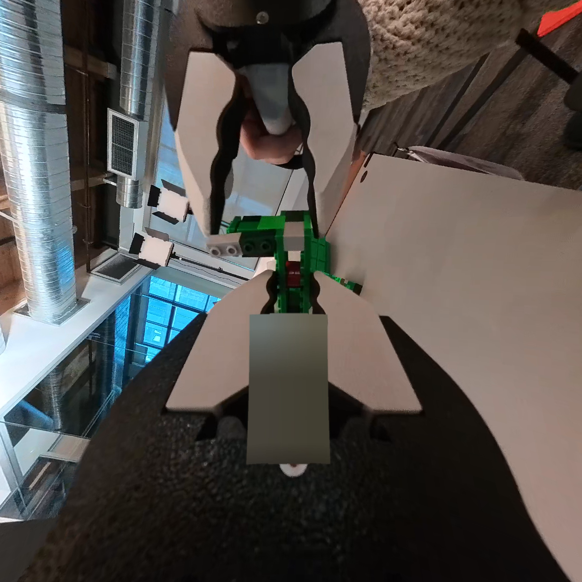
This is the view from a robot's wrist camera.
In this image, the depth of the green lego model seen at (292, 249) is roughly 11 cm.
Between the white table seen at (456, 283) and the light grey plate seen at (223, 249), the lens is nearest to the light grey plate.
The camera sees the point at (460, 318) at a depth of 26 cm.
